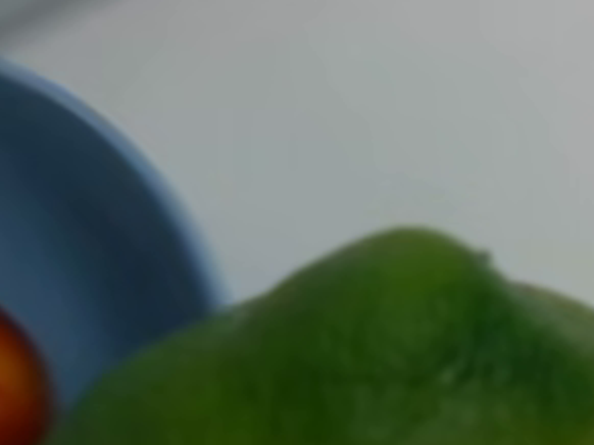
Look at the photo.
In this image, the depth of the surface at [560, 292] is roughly 318 mm.
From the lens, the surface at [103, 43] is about 370 mm away.
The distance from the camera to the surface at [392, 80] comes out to 348 mm.
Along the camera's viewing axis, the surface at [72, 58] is 371 mm out.
